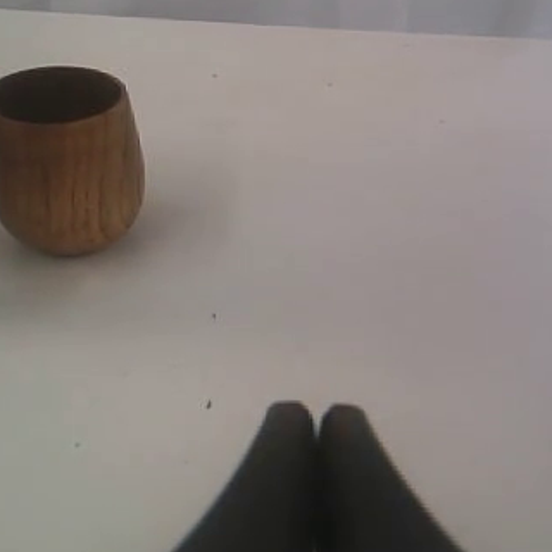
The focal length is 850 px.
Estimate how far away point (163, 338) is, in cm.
40.5
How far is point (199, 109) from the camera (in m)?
0.610
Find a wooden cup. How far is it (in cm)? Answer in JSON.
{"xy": [62, 163], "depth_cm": 41.9}
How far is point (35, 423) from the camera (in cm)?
35.7
